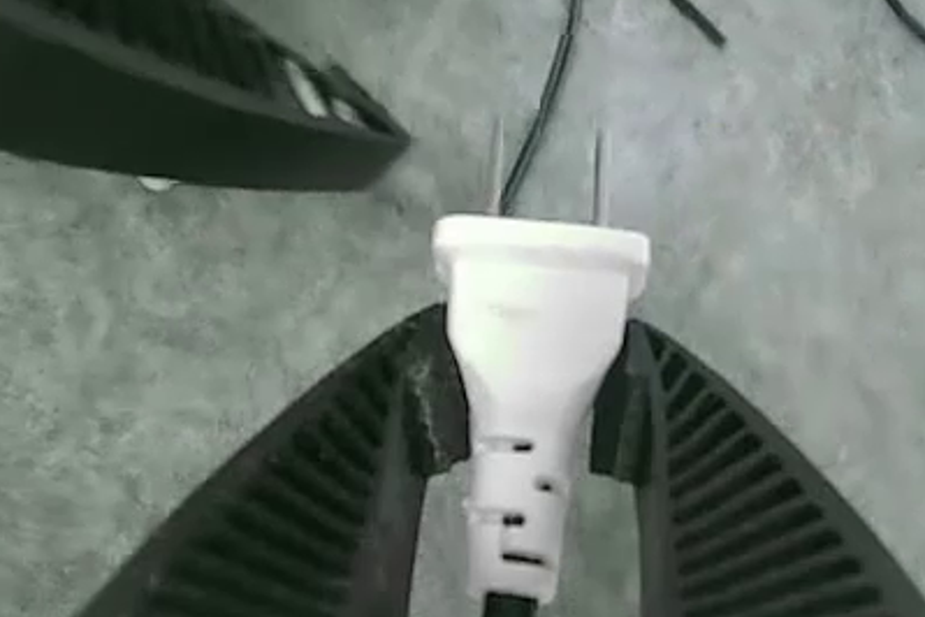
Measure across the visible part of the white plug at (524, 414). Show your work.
True size ≈ 4.1 cm
Opposite edges: (506, 594), (544, 222)
Size in the image = √((544 - 506)² + (594 - 222)²) = 374 px
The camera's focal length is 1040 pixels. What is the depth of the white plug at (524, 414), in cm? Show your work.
Depth = focal length × true size / size in the image = 1040 × 4.1 / 374 = 11.4 cm
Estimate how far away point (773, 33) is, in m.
0.320
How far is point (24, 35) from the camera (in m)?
0.086
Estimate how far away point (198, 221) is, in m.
0.240
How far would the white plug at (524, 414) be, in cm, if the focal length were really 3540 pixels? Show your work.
Depth = focal length × true size / size in the image = 3540 × 4.1 / 374 = 38.8 cm
